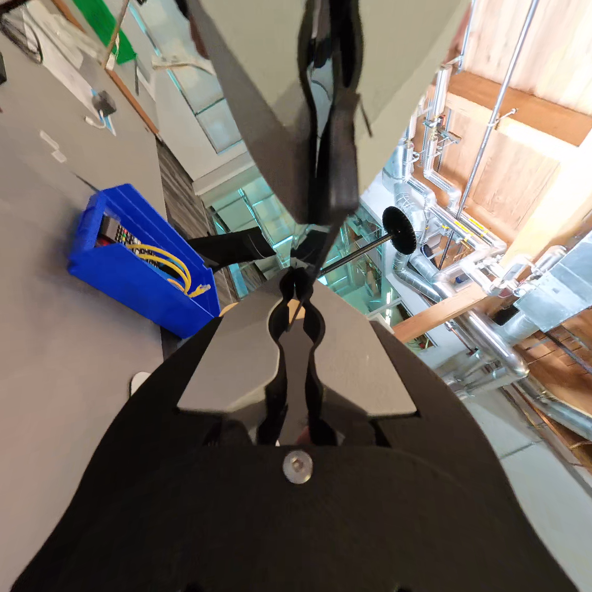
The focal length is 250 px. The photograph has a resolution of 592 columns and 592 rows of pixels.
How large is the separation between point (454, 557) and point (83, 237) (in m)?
0.516

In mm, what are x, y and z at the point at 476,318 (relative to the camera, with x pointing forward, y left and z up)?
(2705, -1970, -243)

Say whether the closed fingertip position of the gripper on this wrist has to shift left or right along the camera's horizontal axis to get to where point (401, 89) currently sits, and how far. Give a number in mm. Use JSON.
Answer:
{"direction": "right", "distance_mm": 23}

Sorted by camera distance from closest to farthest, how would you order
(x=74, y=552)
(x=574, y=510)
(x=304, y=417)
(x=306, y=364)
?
1. (x=74, y=552)
2. (x=304, y=417)
3. (x=306, y=364)
4. (x=574, y=510)

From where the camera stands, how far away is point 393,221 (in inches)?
75.52

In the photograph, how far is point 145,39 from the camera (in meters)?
3.393

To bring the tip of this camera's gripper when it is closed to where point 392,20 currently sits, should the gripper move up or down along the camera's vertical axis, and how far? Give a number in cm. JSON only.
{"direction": "up", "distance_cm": 4.2}

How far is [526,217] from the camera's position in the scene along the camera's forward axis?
8.645ft

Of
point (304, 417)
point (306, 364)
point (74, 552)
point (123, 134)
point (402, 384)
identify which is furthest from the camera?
point (123, 134)

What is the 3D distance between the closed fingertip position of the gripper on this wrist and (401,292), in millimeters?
4435

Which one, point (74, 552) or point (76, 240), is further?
point (76, 240)

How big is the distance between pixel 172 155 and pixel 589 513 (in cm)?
797.9

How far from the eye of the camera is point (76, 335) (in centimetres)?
34.6

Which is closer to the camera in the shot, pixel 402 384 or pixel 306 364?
pixel 402 384

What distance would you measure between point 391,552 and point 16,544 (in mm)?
341

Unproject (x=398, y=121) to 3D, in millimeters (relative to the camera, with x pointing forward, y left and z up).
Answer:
(61, -25, 43)

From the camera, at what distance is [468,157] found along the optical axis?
292.4 cm

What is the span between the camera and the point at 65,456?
10.53 inches

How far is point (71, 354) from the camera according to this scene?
32.8 centimetres

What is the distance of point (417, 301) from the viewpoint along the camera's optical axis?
13.276 feet

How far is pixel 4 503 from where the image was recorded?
212mm

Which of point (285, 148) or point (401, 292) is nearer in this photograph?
point (285, 148)

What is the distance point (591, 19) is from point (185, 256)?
2903 millimetres

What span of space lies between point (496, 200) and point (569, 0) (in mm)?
1586

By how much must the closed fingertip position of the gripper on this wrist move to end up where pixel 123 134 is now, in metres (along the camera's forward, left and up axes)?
(0.902, 0.731, 0.672)

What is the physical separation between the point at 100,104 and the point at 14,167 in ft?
2.540

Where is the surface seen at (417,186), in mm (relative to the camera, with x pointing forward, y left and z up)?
(3033, -1482, 1342)
